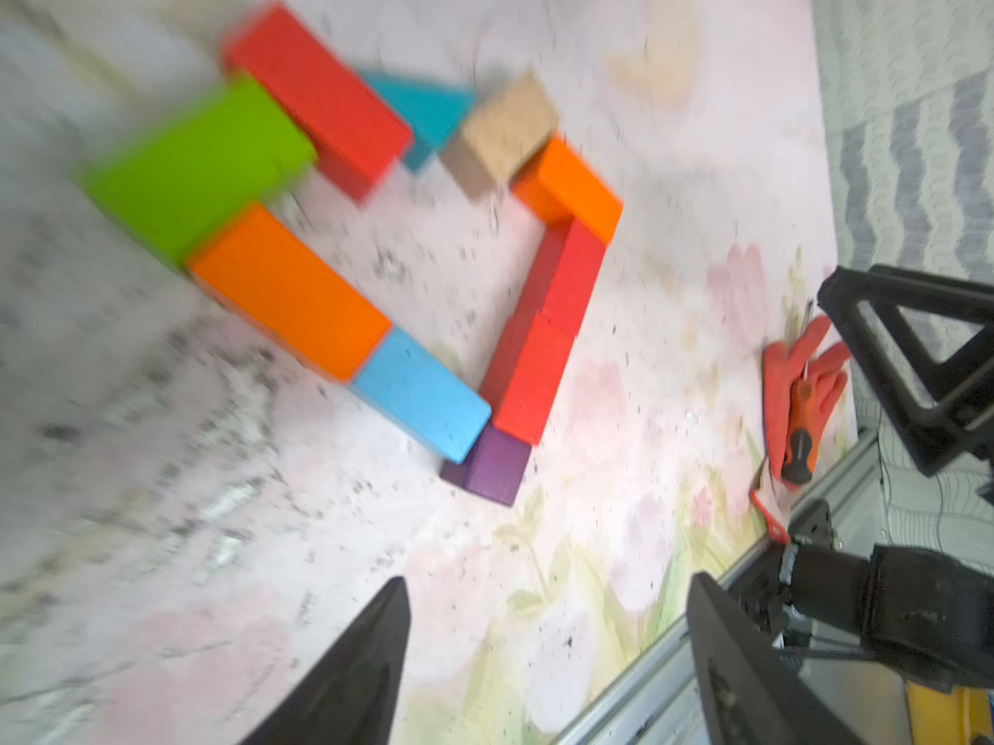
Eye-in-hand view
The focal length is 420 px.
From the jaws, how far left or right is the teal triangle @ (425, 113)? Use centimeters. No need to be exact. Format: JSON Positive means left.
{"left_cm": 5}
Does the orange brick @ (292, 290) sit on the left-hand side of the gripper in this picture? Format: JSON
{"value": true}
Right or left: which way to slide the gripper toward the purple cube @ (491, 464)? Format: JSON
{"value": "left"}
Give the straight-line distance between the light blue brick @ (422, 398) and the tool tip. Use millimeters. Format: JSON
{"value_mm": 108}
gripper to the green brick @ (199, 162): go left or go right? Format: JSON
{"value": "left"}
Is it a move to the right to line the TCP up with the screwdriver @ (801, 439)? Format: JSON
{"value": true}
